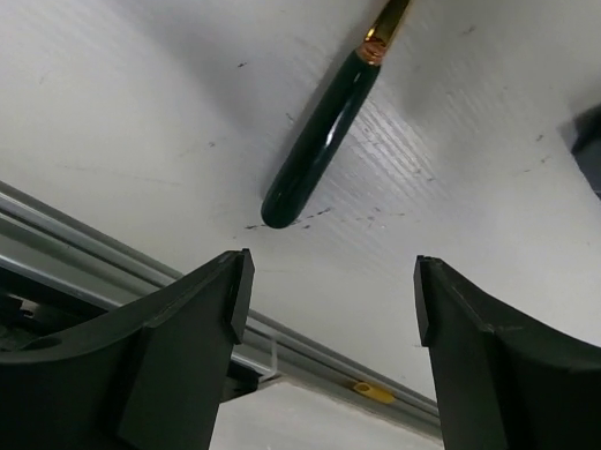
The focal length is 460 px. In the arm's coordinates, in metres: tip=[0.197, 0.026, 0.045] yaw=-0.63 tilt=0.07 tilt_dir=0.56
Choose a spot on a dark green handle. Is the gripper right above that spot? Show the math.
Dark green handle: at (327, 140)
Going straight down, the gripper lands at: (330, 178)
Offset right in the picture ≈ -0.001 m
Offset up in the picture ≈ 0.025 m
Picture right, in the arm's axes = (cos(yaw), sin(yaw)) = (cos(-0.63), sin(-0.63)) = (0.808, -0.589)
Picture up, in the arm's axes = (-sin(yaw), cos(yaw)) = (0.589, 0.808)
Move = offset right · picture right + offset up · picture up = -0.001 · (0.808, -0.589) + 0.025 · (0.589, 0.808) = (0.014, 0.021) m
Target = tip + move = (0.197, 0.026) + (0.014, 0.021) = (0.211, 0.047) m
Length of the move = √(0.014² + 0.021²) = 0.025 m
Lined up (within 0.02 m)? 0.025 ≥ 0.02, so no
